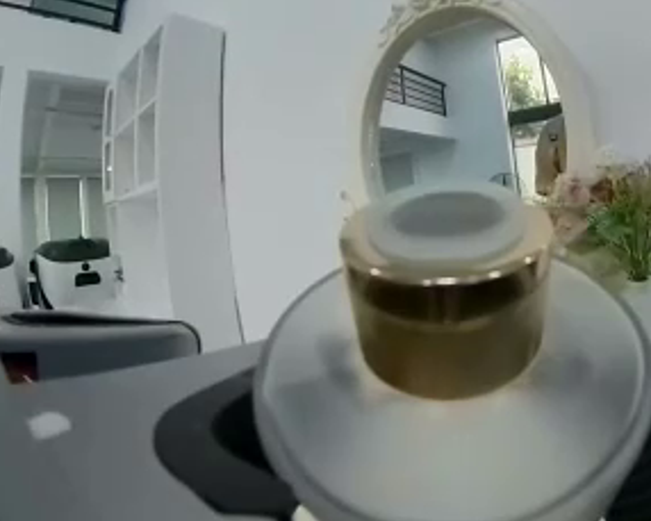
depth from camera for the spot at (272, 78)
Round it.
Roughly 1.03 m from the viewpoint.

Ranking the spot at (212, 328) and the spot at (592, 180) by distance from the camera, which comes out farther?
Looks like the spot at (212, 328).

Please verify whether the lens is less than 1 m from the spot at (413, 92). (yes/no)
yes

